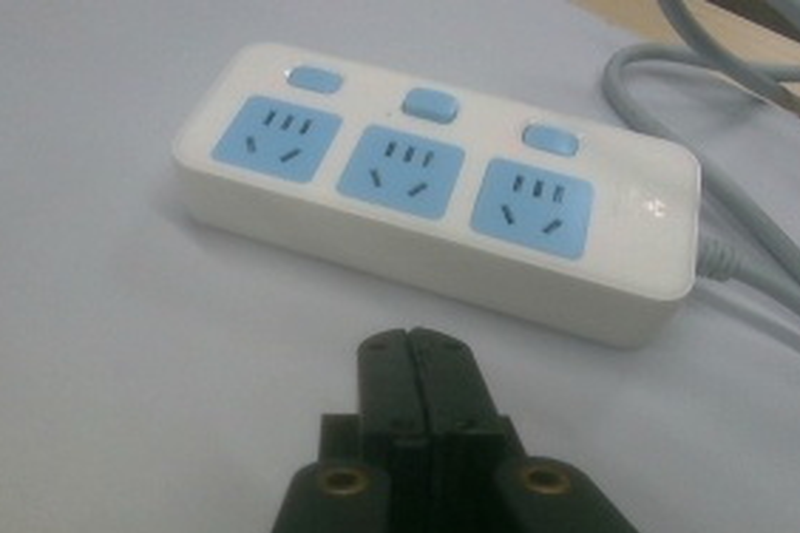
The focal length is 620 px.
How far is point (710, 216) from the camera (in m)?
0.234
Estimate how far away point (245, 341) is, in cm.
19.6
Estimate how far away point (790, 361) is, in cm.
20.1
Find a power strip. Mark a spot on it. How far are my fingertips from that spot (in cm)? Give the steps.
Where the fingertips would meet: pixel (402, 375), depth ≈ 11.2 cm
Power strip: pixel (514, 205), depth ≈ 19.1 cm
Forward = object depth − fingertip depth = 19.1 − 11.2 = 7.9 cm
Right of the fingertips ≈ 4.1 cm
Down from the fingertips ≈ -4.8 cm
Distance = √(forward² + right² + down²) = √(7.9² + 4.1² + (-4.8)²) = 10.1 cm
